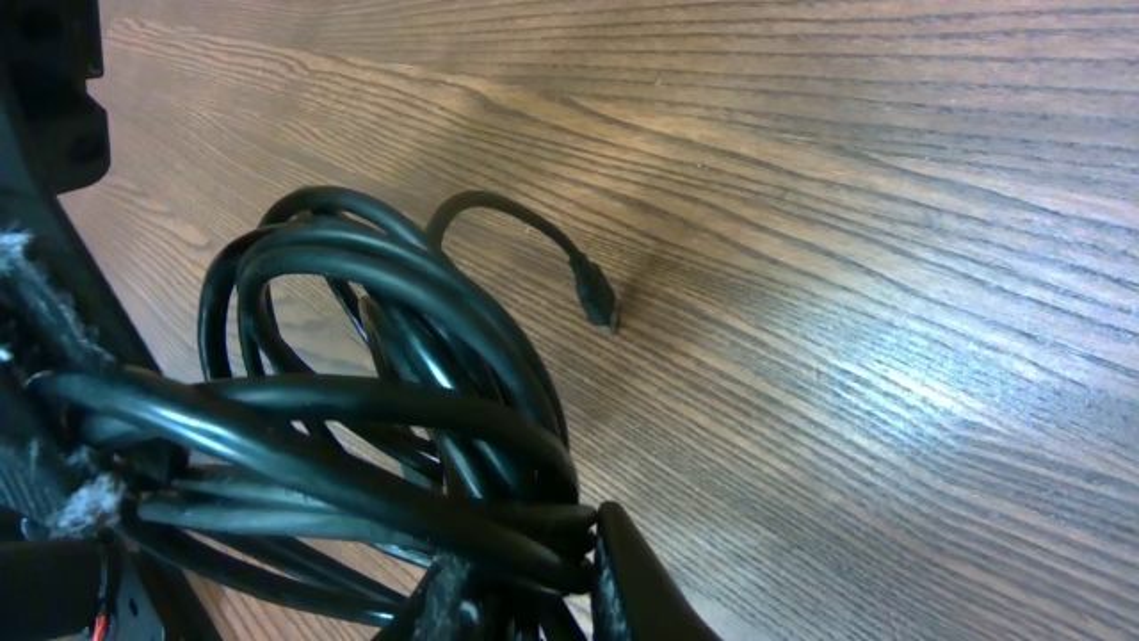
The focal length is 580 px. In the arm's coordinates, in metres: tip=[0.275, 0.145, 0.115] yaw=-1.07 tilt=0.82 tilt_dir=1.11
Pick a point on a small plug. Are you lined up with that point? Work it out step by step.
Small plug: at (595, 291)
Spot straight below the gripper: (563, 530)
Offset right in the image ≈ -0.058 m, after correcting for the viewing angle (in raw pixels, the point is right of the landing spot)
Offset up in the image ≈ 0.075 m
Image right, in the arm's axes = (cos(yaw), sin(yaw)) = (cos(-1.07), sin(-1.07)) = (0.480, -0.877)
Image up, in the arm's axes = (-sin(yaw), cos(yaw)) = (0.877, 0.480)
Move = offset right × image right + offset up × image up = -0.058 × (0.480, -0.877) + 0.075 × (0.877, 0.480) = (0.038, 0.087) m
Goal = tip + move = (0.275, 0.145) + (0.038, 0.087) = (0.313, 0.232) m
Distance to move = √(0.038² + 0.087²) = 0.095 m
Lined up (within 0.02 m)? 0.095 ≥ 0.02, so no
